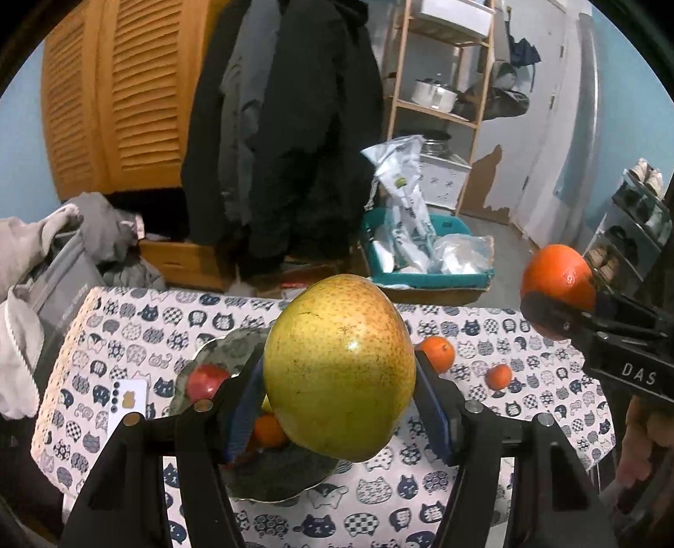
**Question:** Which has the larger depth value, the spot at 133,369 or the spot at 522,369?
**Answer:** That would be the spot at 522,369.

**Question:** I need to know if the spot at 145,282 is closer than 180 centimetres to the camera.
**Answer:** yep

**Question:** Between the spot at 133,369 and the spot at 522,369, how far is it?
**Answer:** Close to 70.9 centimetres.

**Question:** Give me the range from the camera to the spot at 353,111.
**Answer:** 51.7 centimetres, roughly.

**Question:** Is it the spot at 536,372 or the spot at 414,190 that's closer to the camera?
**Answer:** The closer one is the spot at 536,372.

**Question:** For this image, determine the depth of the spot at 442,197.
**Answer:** 79.8 centimetres from the camera.

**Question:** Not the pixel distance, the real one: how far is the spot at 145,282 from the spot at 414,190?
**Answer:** Best guess: 91.1 centimetres.

